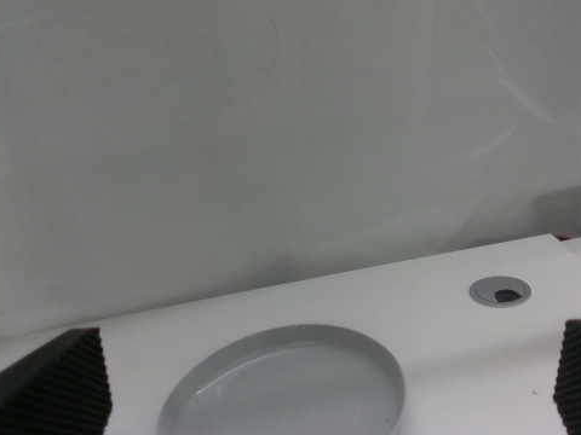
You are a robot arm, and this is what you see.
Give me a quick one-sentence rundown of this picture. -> A shallow grey round dish sits on a white tabletop near a round grey cable grommet, with a plain grey wall behind and dark ribbed gripper fingers at both sides.
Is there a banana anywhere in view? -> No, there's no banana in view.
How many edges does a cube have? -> A cube has 12 edges.
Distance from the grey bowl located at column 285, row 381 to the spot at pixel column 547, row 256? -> 32.5 centimeters.
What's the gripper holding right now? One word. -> Nothing
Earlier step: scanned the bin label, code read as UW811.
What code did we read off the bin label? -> The bin label code was UW811.
